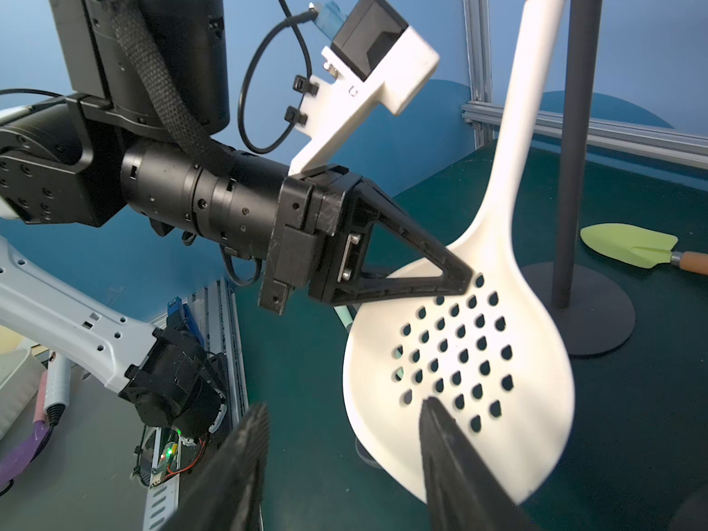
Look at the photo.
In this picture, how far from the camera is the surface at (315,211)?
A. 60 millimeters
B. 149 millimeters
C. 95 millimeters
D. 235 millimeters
B.
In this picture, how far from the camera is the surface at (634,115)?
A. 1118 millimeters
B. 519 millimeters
B.
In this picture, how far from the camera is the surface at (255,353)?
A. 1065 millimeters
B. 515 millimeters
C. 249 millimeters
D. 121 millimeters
B.
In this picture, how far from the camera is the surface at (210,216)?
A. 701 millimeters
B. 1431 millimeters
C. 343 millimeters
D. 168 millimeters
D.
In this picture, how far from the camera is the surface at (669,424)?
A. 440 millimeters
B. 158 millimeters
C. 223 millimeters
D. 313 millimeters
D.
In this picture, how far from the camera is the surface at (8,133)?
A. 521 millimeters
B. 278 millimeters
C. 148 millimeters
C.
